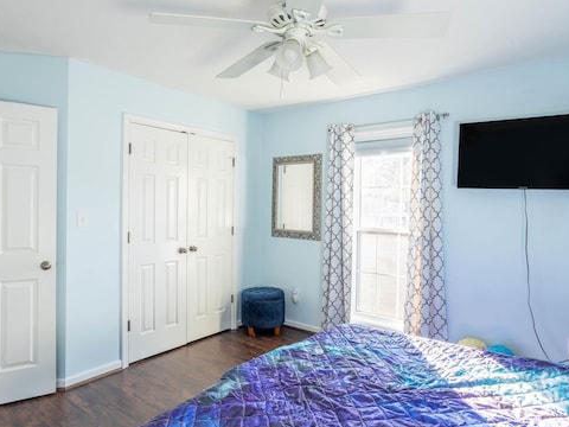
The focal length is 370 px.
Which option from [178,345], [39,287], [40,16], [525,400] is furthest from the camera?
[178,345]

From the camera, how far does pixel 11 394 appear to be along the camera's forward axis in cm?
248

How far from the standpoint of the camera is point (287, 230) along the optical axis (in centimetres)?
417

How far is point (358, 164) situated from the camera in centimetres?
380

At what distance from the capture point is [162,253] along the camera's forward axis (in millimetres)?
3386

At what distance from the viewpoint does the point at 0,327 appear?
8.04 feet

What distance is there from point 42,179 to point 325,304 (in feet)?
8.81

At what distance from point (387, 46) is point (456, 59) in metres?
0.60

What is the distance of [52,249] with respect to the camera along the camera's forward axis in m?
2.63

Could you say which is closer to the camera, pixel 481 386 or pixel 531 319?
pixel 481 386

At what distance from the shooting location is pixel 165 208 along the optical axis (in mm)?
3392

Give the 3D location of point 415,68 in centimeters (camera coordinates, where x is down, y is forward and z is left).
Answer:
(-111, 285, -100)

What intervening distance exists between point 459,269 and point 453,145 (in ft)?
3.43

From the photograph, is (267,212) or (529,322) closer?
(529,322)

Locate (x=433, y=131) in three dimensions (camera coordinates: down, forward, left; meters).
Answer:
(-0.70, 3.17, -1.27)

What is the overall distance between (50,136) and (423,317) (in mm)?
3235

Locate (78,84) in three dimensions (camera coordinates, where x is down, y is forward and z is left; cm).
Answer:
(-96, 274, 154)

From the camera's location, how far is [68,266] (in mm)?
2708

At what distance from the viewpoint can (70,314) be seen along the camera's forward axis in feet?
8.94

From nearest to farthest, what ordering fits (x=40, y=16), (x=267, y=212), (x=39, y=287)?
(x=40, y=16), (x=39, y=287), (x=267, y=212)

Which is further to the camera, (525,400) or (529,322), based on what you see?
(529,322)

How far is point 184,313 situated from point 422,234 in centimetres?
234

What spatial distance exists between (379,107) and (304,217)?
136 centimetres
